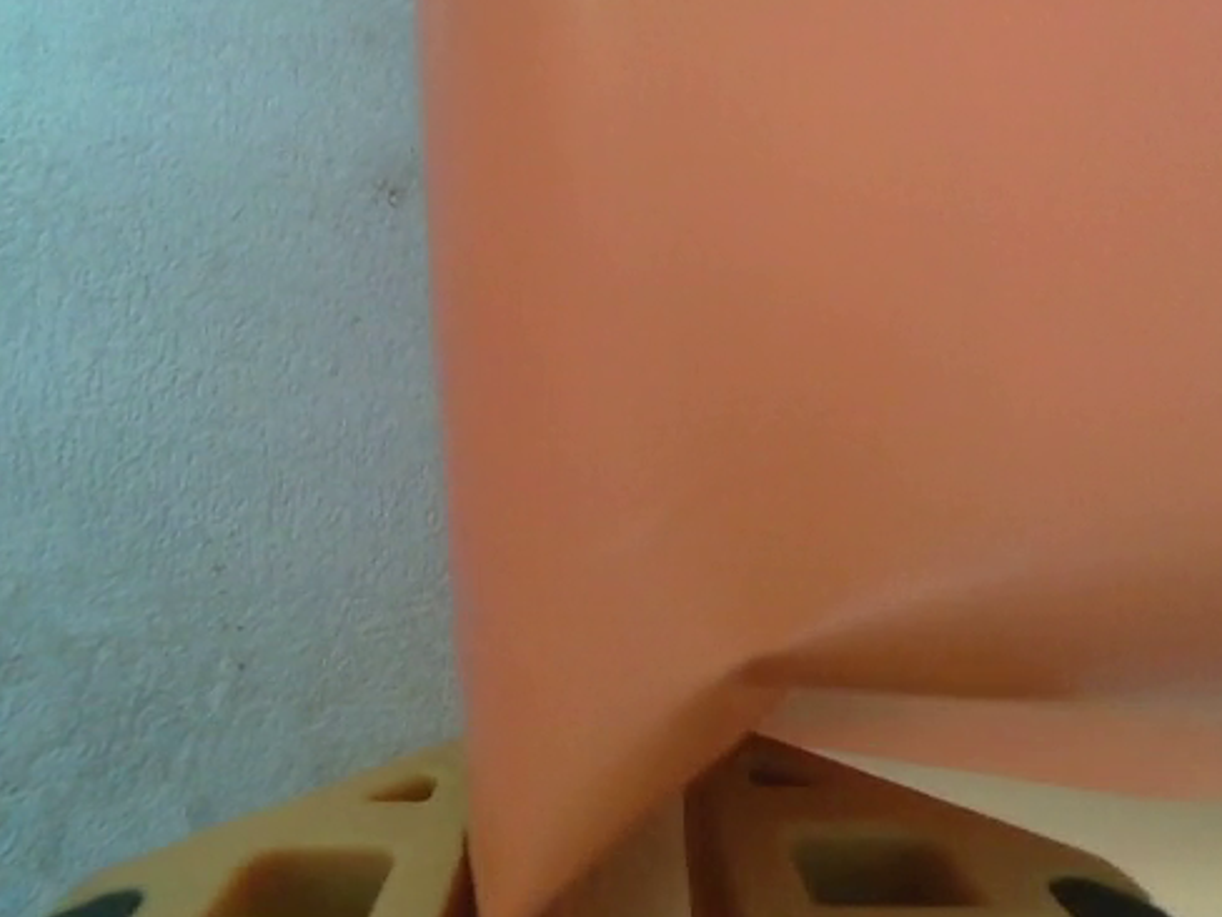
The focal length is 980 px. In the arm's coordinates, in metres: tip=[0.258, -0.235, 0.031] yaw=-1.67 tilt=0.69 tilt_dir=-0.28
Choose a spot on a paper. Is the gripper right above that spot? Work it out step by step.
Paper: pixel (890, 324)
Where the gripper would land: (586, 775)
Gap right in the picture ≈ 0.034 m
Gap up in the picture ≈ 0.048 m
Picture right, in the arm's axes = (cos(yaw), sin(yaw)) = (cos(-1.67), sin(-1.67)) = (-0.099, -0.995)
Picture up, in the arm's axes = (-sin(yaw), cos(yaw)) = (0.995, -0.099)
Move = gap right * picture right + gap up * picture up = 0.034 * (-0.099, -0.995) + 0.048 * (0.995, -0.099) = (0.044, -0.039) m
New position = tip + move = (0.258, -0.235) + (0.044, -0.039) = (0.302, -0.274) m
Length of the move = sqrt(0.044^2 + (-0.039)^2) = 0.059 m
Lined up (within 0.02 m)? 0.059 >= 0.02, so no
